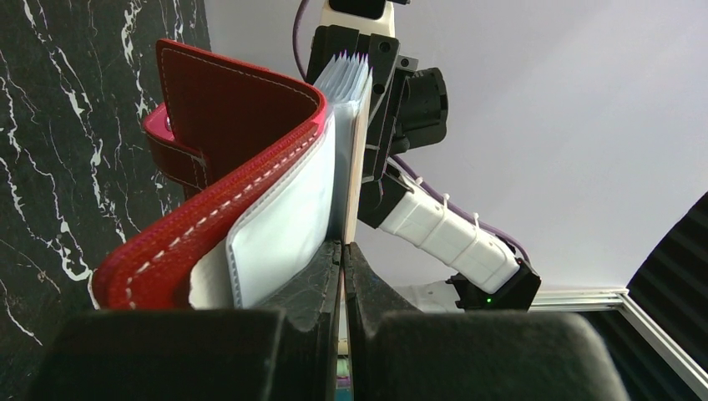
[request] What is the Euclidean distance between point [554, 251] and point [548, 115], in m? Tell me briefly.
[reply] I get 0.342 m.
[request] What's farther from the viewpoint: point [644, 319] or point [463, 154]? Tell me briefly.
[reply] Looks like point [644, 319].
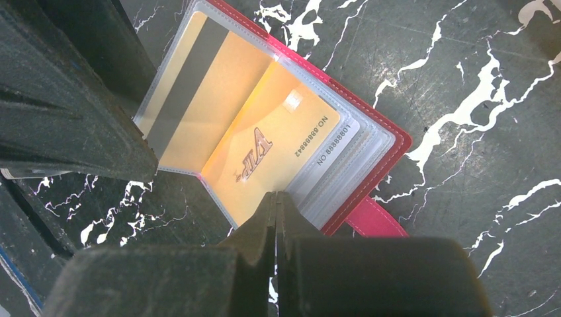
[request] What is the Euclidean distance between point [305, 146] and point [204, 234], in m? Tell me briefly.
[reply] I get 0.116 m.
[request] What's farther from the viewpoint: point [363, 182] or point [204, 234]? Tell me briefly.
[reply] Looks like point [204, 234].
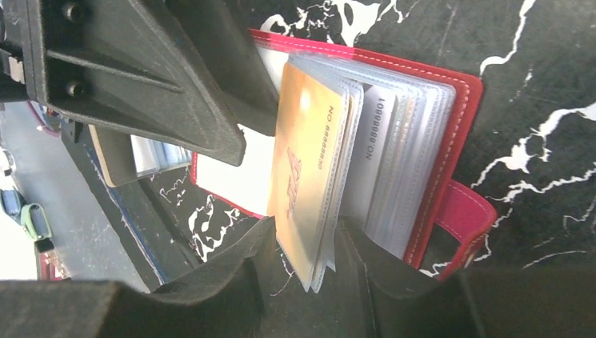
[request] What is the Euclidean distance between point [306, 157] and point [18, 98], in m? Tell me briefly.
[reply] I get 0.479 m.
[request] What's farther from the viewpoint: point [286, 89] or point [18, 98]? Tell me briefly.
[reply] Looks like point [18, 98].
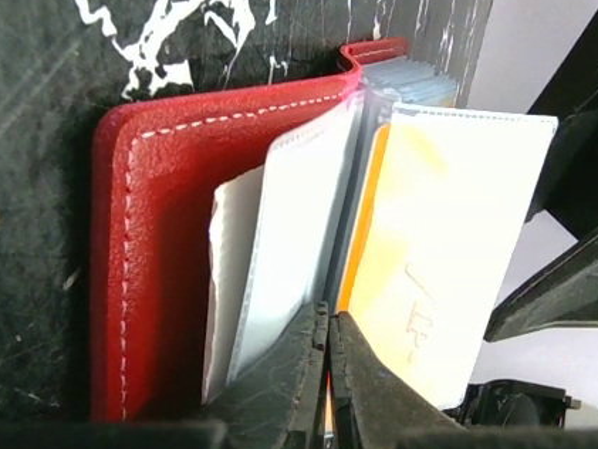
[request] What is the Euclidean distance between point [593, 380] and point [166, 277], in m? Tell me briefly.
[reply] I get 0.738 m.
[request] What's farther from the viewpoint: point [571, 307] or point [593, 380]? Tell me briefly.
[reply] Looks like point [593, 380].
